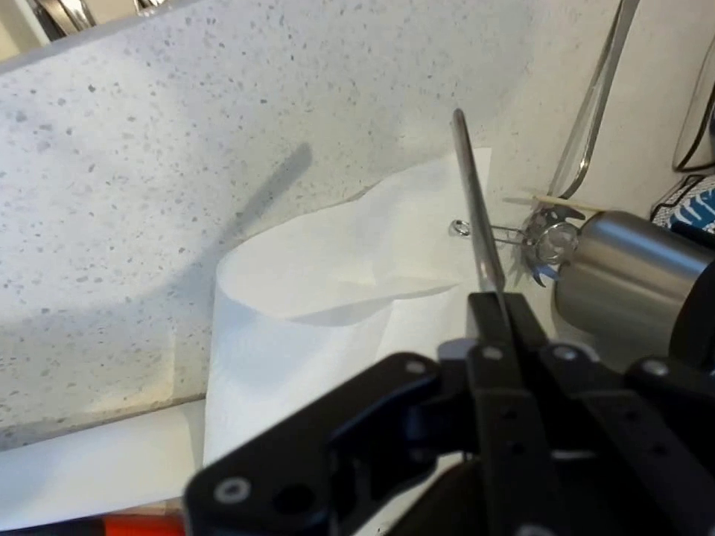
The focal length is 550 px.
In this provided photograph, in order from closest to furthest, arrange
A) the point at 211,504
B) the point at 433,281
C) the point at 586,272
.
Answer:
the point at 211,504 < the point at 433,281 < the point at 586,272

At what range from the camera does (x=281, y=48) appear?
1.058 ft

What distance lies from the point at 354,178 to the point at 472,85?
0.131m

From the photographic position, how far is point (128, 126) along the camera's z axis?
288 mm

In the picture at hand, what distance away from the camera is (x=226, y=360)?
14.16 inches

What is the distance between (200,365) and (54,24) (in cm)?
24.0

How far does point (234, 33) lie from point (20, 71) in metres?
0.105

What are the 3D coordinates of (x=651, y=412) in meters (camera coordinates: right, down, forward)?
(0.053, 0.026, 0.095)

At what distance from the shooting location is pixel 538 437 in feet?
0.293

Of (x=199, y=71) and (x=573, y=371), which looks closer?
(x=573, y=371)

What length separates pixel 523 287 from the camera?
604 millimetres

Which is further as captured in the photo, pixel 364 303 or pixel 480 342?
pixel 364 303

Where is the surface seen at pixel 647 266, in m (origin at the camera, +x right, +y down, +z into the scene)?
(0.324, -0.002, 0.590)

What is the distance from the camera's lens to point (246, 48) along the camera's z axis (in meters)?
0.310

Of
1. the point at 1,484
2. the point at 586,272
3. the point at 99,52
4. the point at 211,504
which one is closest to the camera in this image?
the point at 211,504

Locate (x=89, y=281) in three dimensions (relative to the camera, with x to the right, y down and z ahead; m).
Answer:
(-0.143, 0.007, 0.304)

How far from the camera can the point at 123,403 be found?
1.131 ft

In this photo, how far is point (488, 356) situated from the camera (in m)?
0.123

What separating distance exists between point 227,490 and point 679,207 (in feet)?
2.737

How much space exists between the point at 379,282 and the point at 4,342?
248 millimetres

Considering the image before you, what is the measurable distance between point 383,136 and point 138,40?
17.4 centimetres

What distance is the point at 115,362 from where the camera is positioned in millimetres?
331
